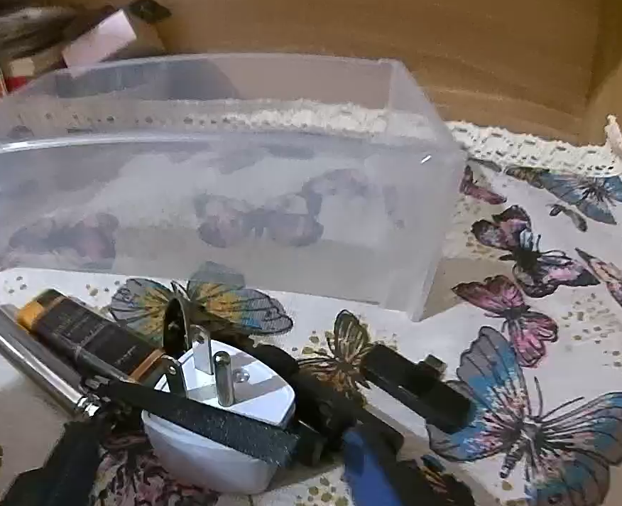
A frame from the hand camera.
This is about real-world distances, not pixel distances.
(1) Distance between point [559, 178] and point [420, 56] please
Solution: 6.6in
(2) In this image, is point [246, 143] over 2.8in away from the camera?
Solution: yes
(3) Give the pixel coordinates of a white plug adapter.
Solution: [211, 463]
(4) What is the depth value of the metal rod?
Solution: 5.5in
